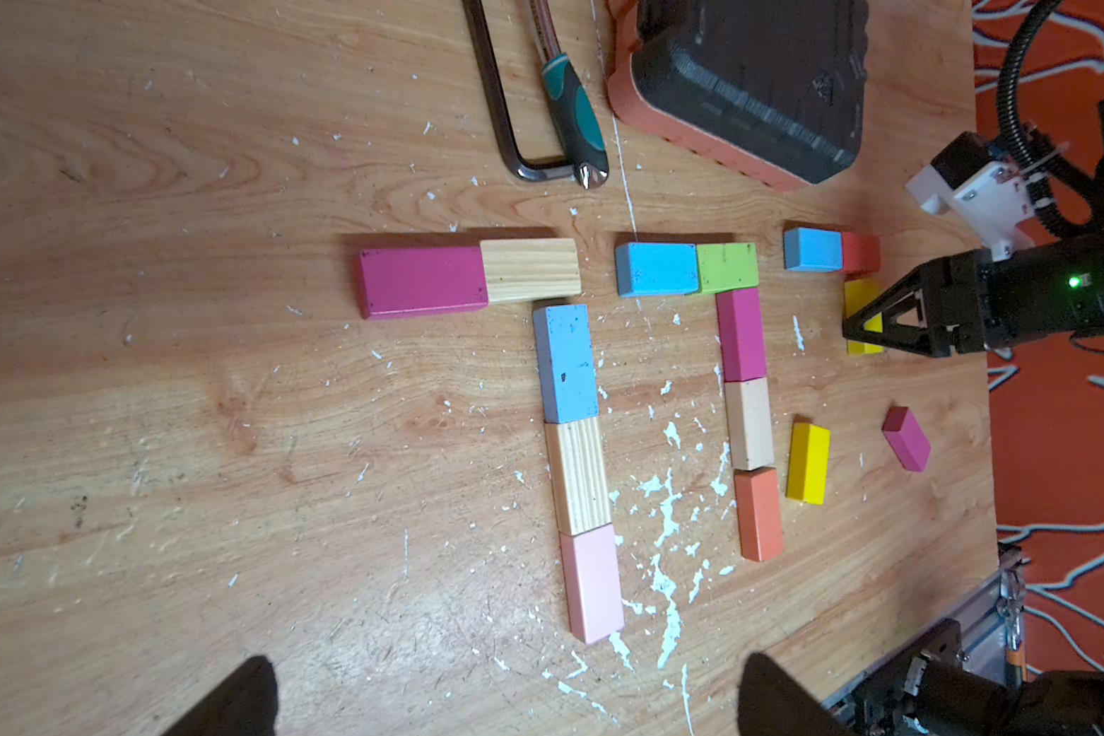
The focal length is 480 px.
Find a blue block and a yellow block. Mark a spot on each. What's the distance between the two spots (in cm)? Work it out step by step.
Blue block: pixel (558, 322), depth ≈ 26.0 cm
Yellow block: pixel (808, 466), depth ≈ 37.1 cm
Gap across the image ≈ 22.5 cm
Depth gap = 37.1 − 26.0 = 11.1 cm
Total distance = √(gap across the image² + depth gap²) = √(22.5² + 11.1²) = 25.1 cm
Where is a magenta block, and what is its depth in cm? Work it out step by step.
Location: (417, 281)
Edge pixels: (360, 285), (485, 279)
Span in the image = √((485 − 360)² + (285 − 279)²) = 125 px
Real span ≈ 6.0 cm
Distance from the camera = focal length × real span ÷ span in the image = 480 × 6.0 ÷ 125 = 23.0 cm
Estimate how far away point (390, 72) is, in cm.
23.0
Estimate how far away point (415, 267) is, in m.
0.222
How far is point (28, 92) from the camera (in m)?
0.169
